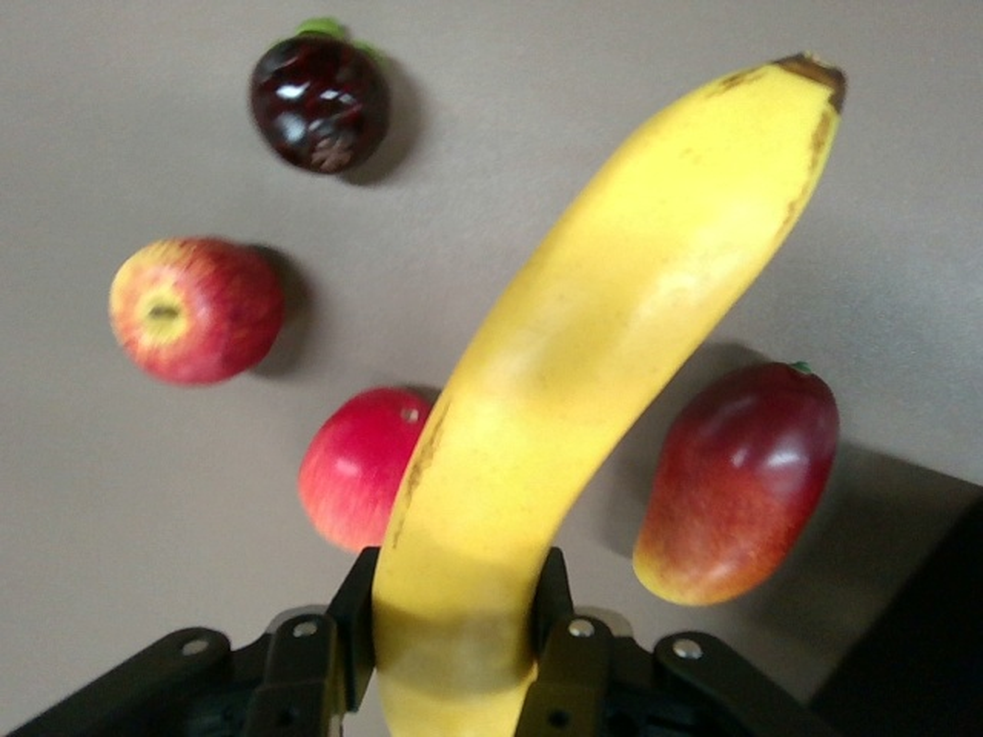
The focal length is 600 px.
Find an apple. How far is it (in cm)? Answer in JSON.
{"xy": [195, 309], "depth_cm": 27.0}
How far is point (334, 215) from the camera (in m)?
0.309
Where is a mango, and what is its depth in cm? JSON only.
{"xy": [742, 479], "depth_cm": 23.6}
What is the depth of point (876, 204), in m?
0.256
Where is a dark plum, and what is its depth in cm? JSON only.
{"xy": [321, 102], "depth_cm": 24.9}
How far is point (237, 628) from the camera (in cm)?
38.3
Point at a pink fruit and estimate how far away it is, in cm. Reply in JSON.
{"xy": [370, 470], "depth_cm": 25.8}
